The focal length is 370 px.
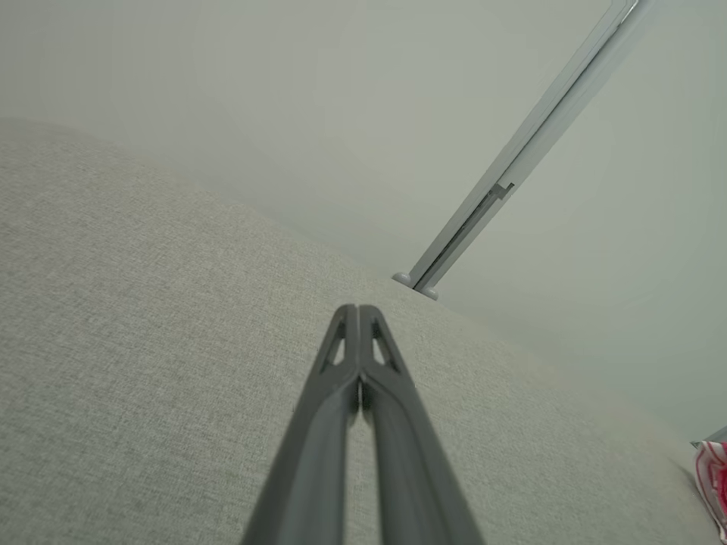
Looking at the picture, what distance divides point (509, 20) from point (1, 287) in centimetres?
69.4

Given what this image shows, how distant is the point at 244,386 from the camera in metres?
0.210

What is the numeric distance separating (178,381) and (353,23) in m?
0.598

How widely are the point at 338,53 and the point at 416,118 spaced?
164mm

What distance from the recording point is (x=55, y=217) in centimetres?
24.5

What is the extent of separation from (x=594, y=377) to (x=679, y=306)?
0.252m

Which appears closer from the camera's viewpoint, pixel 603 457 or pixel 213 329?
pixel 213 329

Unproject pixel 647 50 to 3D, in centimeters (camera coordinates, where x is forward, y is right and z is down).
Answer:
(58.6, 45.6, -35.9)

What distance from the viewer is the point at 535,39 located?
58.7 cm

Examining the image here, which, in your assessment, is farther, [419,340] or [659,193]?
[659,193]

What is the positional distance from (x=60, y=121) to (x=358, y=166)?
543mm

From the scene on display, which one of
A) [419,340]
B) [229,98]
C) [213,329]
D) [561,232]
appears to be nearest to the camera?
[213,329]

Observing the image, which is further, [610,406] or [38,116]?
[38,116]

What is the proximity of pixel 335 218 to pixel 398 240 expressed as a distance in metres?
0.136

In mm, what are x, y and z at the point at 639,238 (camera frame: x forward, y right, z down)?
(736, 558, -70)

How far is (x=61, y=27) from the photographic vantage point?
591 millimetres

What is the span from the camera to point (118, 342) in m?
0.194

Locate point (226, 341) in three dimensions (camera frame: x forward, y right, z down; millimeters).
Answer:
(230, -86, 43)

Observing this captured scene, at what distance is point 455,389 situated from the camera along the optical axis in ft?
1.029

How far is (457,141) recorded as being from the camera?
0.665 metres

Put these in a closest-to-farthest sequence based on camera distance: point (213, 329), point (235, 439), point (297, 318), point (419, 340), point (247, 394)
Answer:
point (235, 439) < point (247, 394) < point (213, 329) < point (297, 318) < point (419, 340)

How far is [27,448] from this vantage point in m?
0.140

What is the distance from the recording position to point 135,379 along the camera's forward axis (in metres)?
0.183
